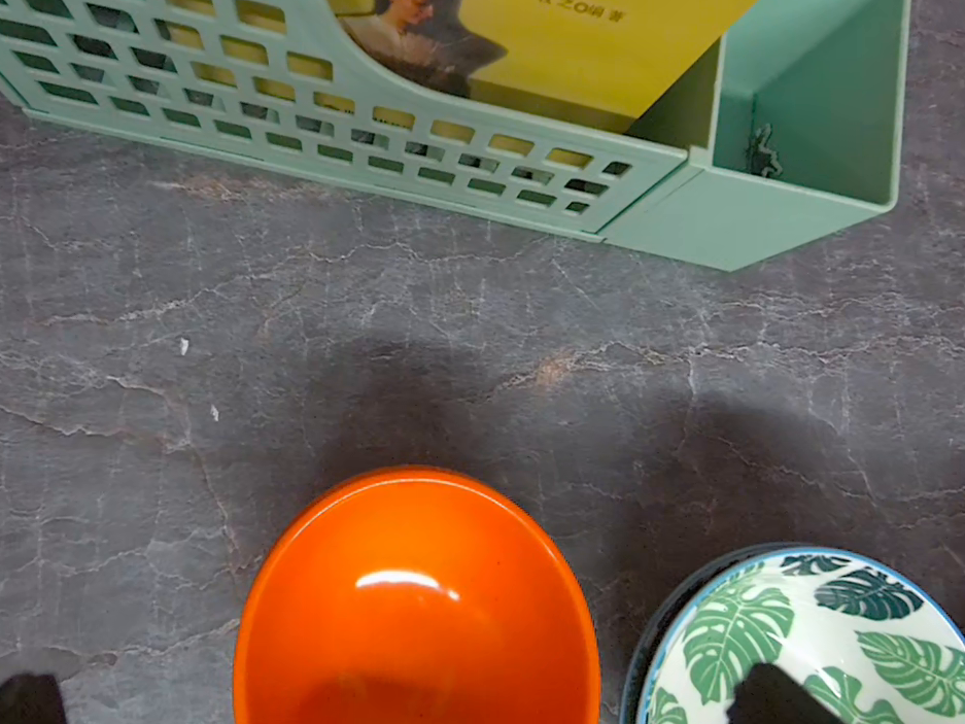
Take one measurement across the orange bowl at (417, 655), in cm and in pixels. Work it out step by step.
Actual span ≈ 11.0 cm
Edge pixels: (234, 683), (598, 683)
Apparent span = 598 − 234 = 364 px
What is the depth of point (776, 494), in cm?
29.7
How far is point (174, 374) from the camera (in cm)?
28.6
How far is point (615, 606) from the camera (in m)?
0.285
